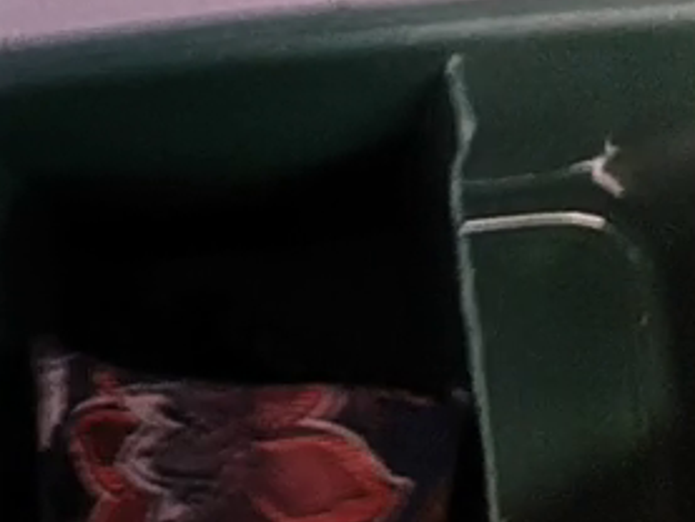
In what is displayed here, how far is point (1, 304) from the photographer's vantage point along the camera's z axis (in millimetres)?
99

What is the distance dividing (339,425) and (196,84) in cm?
3.9

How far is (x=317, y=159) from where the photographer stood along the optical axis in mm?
118

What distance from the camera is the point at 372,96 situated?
0.323ft

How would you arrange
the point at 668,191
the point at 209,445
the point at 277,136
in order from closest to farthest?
the point at 209,445 < the point at 277,136 < the point at 668,191

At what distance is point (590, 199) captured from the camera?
164 mm

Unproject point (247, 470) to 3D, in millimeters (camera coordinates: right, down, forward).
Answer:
(-9, 20, 81)

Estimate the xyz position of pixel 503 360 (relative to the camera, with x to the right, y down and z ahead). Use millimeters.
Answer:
(31, 20, 167)

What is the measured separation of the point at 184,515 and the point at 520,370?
100 millimetres

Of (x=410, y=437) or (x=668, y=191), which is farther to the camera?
(x=668, y=191)

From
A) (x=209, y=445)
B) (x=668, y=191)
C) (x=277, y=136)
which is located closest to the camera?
(x=209, y=445)

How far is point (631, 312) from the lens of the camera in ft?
0.554

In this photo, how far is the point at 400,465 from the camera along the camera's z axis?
0.278 feet

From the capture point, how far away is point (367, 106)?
102 mm

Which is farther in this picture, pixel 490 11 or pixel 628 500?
pixel 628 500

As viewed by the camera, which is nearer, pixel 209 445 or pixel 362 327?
pixel 209 445

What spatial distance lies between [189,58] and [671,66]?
0.192 ft

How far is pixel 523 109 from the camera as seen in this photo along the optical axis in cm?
11.1

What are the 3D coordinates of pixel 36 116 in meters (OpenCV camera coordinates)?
(-0.035, -0.016, 0.092)

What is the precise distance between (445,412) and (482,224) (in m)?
0.085

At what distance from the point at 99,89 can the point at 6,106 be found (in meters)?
0.011

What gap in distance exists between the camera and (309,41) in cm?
8.6

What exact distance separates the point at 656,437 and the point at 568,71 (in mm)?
96
